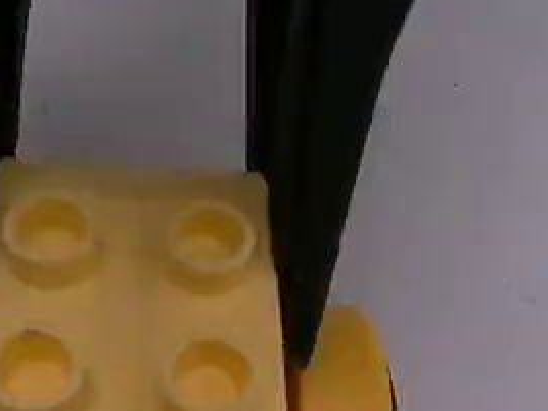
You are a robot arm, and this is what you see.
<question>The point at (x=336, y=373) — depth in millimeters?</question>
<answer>Around 100 millimeters</answer>
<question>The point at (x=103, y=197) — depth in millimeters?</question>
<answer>Around 92 millimeters</answer>
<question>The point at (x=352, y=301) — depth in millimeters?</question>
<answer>Around 151 millimeters</answer>
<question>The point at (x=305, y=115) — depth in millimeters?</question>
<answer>Around 85 millimeters</answer>
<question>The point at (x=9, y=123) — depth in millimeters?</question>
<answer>Around 103 millimeters</answer>
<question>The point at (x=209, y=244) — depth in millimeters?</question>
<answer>Around 91 millimeters</answer>
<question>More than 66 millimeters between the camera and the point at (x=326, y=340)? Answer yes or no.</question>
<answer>Yes</answer>
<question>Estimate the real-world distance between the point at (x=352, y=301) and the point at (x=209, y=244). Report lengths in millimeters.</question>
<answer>Around 65 millimeters</answer>
